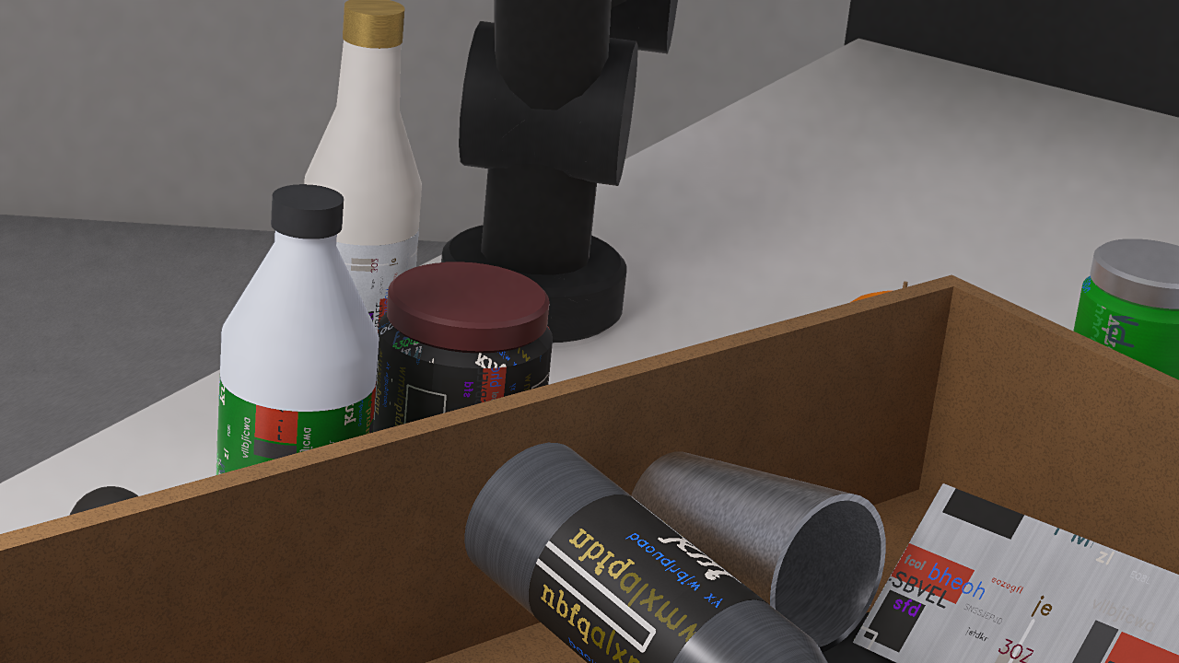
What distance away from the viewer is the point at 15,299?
3.299 meters

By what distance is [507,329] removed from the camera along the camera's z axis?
108.8 centimetres

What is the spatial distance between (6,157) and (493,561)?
273.9 cm

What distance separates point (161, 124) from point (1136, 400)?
254.6 centimetres

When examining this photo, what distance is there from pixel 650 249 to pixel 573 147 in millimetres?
205

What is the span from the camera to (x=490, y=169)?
142.6 centimetres

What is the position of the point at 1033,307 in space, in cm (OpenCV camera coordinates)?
(28.2, -1.6, 154.9)

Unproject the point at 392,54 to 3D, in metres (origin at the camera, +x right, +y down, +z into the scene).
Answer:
(-0.098, -0.137, 1.211)

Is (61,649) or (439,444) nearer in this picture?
(61,649)

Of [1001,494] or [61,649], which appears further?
[1001,494]

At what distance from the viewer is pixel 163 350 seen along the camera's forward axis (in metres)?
3.197

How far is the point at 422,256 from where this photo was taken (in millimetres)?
3580

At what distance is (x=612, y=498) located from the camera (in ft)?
3.055

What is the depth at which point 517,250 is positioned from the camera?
1423mm

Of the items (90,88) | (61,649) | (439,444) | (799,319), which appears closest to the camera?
(61,649)

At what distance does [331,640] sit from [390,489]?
7.1 cm

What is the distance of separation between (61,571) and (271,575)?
0.102 metres

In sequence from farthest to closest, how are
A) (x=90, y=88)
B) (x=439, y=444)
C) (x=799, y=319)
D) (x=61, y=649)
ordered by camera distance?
(x=90, y=88) → (x=799, y=319) → (x=439, y=444) → (x=61, y=649)

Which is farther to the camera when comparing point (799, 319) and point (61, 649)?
point (799, 319)

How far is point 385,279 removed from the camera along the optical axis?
1.242m

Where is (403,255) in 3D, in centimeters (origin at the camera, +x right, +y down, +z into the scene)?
(-9.5, -3.9, 124.4)

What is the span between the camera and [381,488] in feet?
3.368

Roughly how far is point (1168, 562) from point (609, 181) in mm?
405
